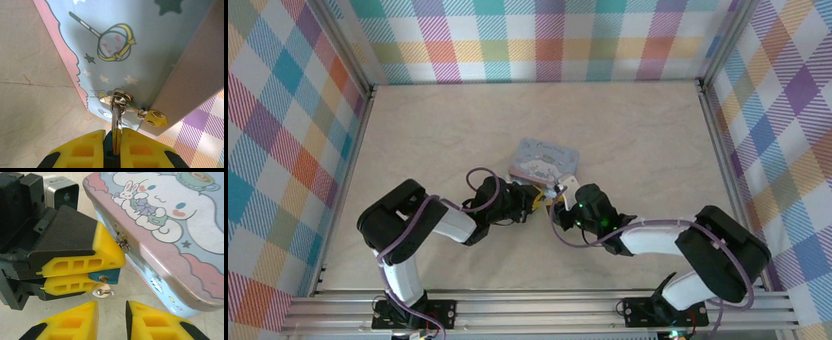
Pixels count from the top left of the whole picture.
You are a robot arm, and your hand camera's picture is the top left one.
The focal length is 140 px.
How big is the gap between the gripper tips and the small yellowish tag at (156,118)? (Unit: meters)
~0.033 metres

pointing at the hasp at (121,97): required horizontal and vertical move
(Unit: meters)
0.006 metres right; 0.031 metres up

